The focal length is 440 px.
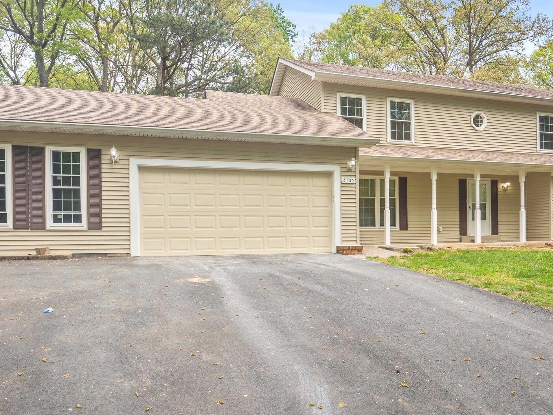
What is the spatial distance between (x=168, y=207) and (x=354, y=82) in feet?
22.3

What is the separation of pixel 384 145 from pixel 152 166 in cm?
715

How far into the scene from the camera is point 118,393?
3.59 meters

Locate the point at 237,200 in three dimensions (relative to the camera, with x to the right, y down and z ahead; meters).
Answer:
(-0.94, -0.18, 10.81)

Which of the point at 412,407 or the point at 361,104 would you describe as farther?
the point at 361,104

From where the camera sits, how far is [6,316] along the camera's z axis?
17.4 ft

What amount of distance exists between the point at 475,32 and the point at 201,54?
15.6 m

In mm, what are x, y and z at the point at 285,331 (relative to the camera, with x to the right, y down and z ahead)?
(105, 1377, 4976)

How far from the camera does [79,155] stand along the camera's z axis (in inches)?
393

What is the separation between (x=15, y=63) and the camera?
87.6 ft

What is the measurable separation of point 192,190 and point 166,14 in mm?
13927

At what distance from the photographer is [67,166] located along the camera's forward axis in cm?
994

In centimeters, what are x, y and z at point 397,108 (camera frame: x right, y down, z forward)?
(395, -323, 1392)

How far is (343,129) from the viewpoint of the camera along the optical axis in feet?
38.1

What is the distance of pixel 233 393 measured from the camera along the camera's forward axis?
360 centimetres

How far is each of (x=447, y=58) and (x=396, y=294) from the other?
75.4ft

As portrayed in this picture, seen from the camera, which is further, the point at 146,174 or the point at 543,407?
the point at 146,174

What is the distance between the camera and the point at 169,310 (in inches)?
221

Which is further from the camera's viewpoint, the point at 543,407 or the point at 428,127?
the point at 428,127

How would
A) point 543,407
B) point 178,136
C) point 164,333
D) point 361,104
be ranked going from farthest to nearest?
point 361,104 > point 178,136 > point 164,333 > point 543,407

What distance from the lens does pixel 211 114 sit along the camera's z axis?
1153 cm

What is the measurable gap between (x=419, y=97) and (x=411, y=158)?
2.68m

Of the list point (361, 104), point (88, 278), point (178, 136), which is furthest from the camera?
point (361, 104)
